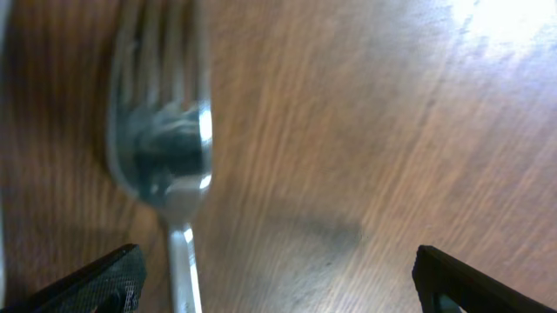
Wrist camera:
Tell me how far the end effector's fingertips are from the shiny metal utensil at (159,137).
Distance is 5.4 cm.
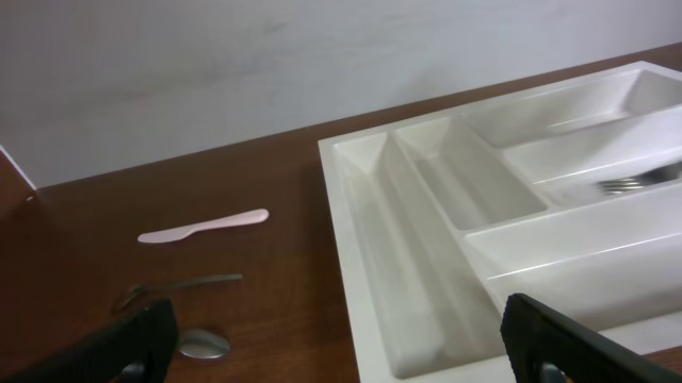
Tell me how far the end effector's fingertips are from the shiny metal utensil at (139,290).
Distance is 34.3 cm.
